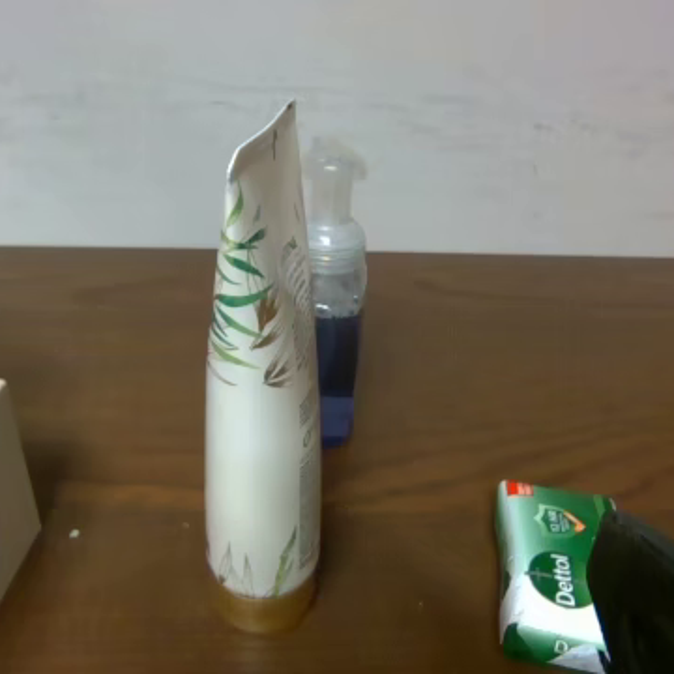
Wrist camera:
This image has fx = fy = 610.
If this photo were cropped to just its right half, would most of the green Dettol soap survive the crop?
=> Yes.
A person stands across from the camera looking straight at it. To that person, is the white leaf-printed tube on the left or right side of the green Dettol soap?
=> Right.
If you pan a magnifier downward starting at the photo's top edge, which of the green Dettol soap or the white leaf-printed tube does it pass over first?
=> The white leaf-printed tube.
